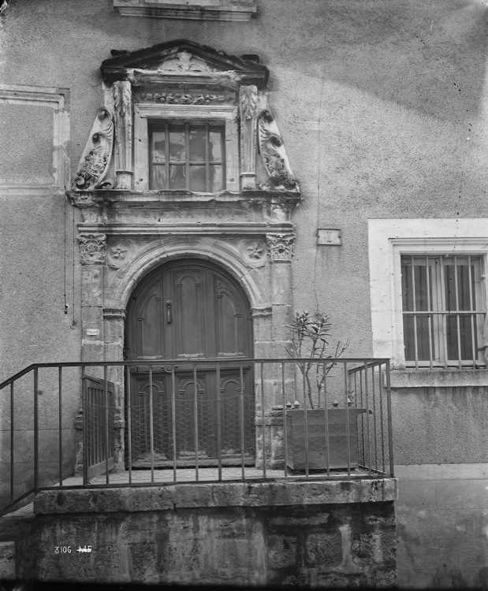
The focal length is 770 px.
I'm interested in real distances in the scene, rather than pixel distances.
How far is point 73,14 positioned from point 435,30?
3681 mm

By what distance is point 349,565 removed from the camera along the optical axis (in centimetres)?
561

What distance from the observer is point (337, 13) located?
793 centimetres

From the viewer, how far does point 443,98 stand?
791cm

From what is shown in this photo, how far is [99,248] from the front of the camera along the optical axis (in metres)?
7.36

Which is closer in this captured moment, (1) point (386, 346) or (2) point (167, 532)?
(2) point (167, 532)

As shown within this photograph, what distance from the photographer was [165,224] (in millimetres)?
7457

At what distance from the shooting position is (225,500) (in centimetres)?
557

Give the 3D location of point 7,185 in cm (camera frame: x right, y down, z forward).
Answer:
(-226, -105, 739)

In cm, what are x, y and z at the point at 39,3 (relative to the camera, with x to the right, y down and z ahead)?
(-203, -290, 768)

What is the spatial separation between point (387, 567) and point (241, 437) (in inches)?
55.7

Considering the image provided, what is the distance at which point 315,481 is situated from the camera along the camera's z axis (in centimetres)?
567

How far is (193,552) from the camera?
18.2 ft

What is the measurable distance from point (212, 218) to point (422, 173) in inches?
85.6

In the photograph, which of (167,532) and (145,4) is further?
(145,4)

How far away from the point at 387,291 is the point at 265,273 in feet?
3.99

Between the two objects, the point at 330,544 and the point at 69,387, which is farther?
the point at 69,387

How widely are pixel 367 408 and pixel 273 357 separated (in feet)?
4.44

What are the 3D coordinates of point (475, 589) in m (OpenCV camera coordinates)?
(2.11, 2.68, 7.04)

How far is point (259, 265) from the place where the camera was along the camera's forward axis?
754 centimetres

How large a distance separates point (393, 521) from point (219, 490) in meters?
1.30
